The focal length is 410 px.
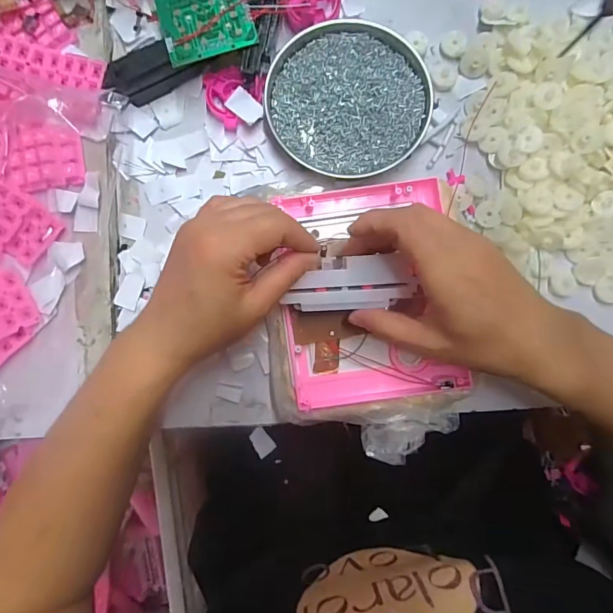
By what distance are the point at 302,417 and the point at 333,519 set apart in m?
0.154

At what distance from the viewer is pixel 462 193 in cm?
34.7

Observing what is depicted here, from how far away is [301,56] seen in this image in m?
0.335

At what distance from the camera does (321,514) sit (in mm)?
418

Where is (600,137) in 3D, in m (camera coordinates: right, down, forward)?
(0.239, -0.139, 0.332)

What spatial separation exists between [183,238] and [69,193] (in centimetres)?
16.1

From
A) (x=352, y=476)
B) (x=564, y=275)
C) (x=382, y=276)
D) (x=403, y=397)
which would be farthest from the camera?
(x=352, y=476)

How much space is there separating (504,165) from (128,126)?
32.7 cm

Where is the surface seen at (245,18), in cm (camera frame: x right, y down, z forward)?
(-5.0, -23.3, 30.7)

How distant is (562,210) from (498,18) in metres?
0.179

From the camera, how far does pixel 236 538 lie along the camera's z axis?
41.5cm

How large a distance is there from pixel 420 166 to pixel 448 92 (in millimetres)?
72

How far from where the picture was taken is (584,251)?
1.160ft

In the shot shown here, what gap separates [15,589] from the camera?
246 mm

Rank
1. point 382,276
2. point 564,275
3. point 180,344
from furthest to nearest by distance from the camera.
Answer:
point 564,275
point 382,276
point 180,344

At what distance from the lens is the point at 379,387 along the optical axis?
32.7cm

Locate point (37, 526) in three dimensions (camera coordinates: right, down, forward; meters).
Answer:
(-0.161, 0.131, 0.247)

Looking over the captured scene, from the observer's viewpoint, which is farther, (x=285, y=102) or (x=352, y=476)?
(x=352, y=476)

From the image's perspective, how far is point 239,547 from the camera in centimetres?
41.2

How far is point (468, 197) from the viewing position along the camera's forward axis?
348 mm

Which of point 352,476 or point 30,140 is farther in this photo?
point 352,476

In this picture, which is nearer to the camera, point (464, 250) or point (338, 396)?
point (464, 250)

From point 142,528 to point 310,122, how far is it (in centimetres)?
81.5
